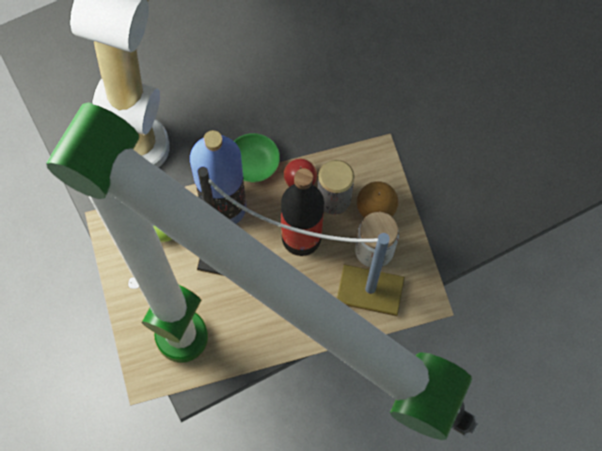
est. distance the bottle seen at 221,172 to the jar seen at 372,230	1 foot.
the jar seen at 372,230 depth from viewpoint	6 feet.
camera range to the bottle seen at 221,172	6 feet.
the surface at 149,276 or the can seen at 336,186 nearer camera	The surface at 149,276.
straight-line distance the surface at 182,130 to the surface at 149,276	2 feet.
